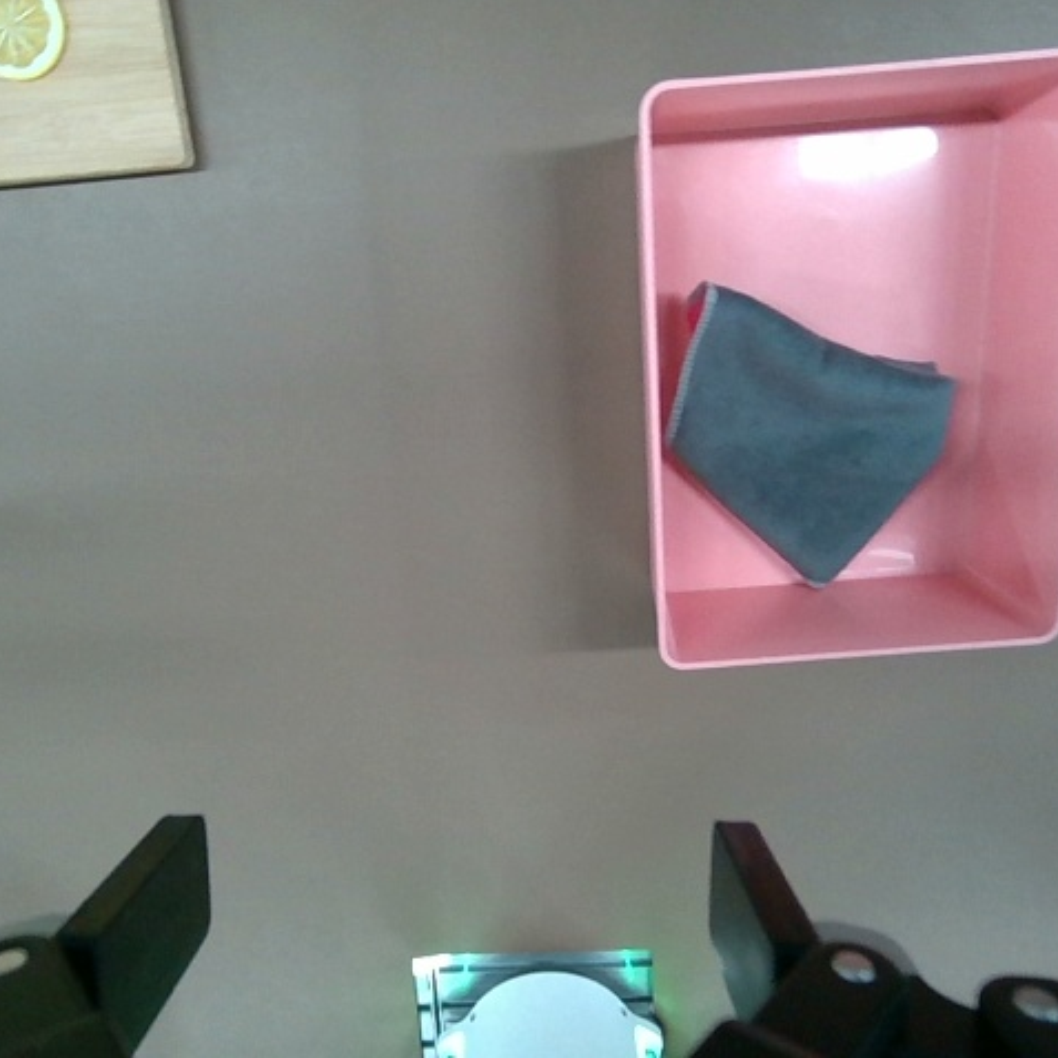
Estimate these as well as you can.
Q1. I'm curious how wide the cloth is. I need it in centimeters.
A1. 17 cm

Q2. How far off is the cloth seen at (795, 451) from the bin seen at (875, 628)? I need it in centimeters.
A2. 12 cm

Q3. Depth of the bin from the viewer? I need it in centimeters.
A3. 53 cm

